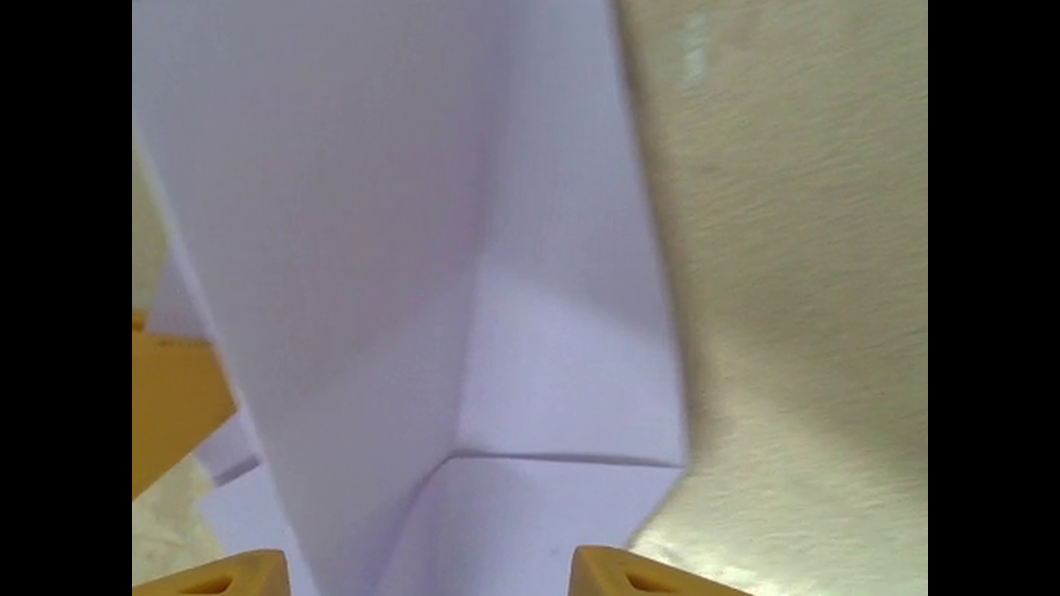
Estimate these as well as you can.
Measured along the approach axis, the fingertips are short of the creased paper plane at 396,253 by 0.055 m.
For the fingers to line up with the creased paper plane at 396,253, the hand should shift 0.007 m left.
